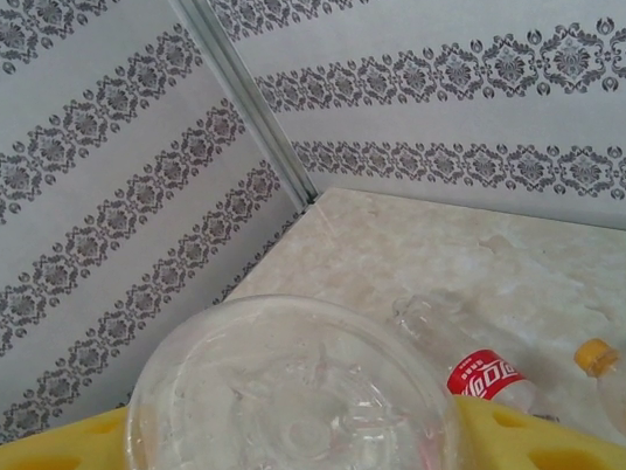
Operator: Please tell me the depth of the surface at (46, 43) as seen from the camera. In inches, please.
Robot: 23.8 in
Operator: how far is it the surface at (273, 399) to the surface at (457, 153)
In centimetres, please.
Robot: 58.2 cm
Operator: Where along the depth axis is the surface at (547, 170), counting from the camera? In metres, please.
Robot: 0.546 m
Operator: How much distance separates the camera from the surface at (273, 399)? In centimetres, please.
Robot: 8.8 cm
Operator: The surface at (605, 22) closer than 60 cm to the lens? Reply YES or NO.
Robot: YES
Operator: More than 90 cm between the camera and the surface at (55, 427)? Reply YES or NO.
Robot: NO
